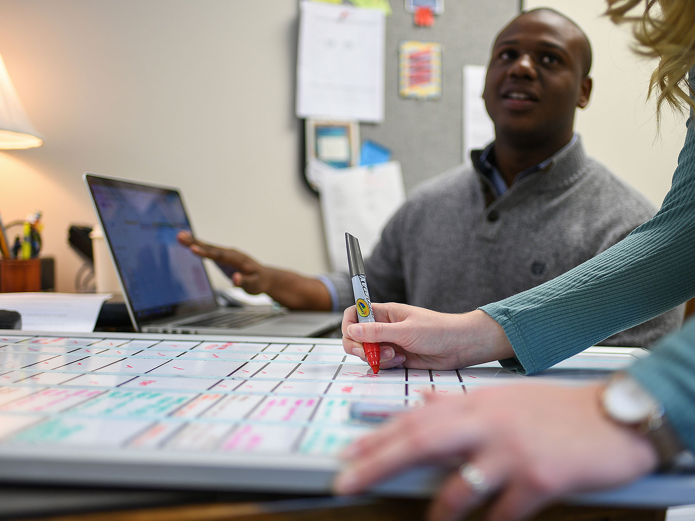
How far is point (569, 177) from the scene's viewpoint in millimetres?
1034

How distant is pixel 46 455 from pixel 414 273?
963 millimetres

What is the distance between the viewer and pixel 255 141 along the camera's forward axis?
1.42m

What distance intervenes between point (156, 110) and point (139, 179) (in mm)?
185

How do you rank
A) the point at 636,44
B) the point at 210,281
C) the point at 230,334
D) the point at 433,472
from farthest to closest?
the point at 210,281 → the point at 230,334 → the point at 636,44 → the point at 433,472

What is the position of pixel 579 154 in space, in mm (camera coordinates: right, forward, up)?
(477, 1045, 217)

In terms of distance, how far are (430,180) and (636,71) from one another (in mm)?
646

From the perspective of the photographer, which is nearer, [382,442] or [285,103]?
[382,442]

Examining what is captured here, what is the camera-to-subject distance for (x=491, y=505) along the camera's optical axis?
26 cm

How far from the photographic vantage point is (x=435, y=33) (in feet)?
4.76

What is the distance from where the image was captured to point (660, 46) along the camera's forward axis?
0.48m

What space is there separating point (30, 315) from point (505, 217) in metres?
0.85

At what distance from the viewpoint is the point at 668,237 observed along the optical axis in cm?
51

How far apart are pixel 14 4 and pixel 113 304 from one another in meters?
0.94

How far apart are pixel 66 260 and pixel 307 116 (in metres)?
0.73

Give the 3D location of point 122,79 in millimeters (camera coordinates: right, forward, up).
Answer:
(-576, 1374, 465)

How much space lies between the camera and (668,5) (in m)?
0.48

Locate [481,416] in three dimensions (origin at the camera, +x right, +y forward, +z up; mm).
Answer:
(68, 260, -79)

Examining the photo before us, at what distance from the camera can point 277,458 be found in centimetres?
27

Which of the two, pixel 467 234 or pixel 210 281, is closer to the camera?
pixel 467 234

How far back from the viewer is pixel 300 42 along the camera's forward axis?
1.39 metres

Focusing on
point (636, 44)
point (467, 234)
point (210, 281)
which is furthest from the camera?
point (210, 281)

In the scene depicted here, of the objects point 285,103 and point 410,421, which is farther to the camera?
point 285,103
